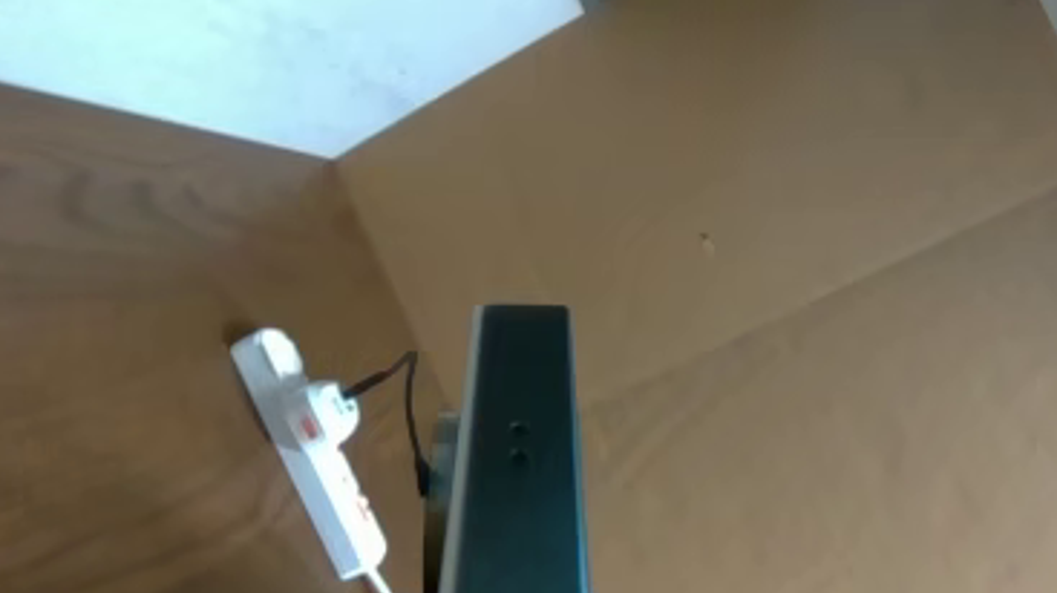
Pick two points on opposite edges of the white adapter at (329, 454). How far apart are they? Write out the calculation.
Actual size ≈ 20.7 cm
Opposite edges: (267, 329), (382, 558)
Apparent size = √((382 - 267)² + (558 - 329)²) = 256 px
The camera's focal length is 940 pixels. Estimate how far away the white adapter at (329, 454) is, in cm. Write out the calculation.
Distance = focal length × actual size / apparent size = 940 × 20.7 / 256 = 76.0 cm
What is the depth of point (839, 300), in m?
1.014
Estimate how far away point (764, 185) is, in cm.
102.5
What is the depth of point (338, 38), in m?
0.819
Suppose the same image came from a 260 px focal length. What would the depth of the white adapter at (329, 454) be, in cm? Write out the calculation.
Distance = focal length × actual size / apparent size = 260 × 20.7 / 256 = 21.0 cm
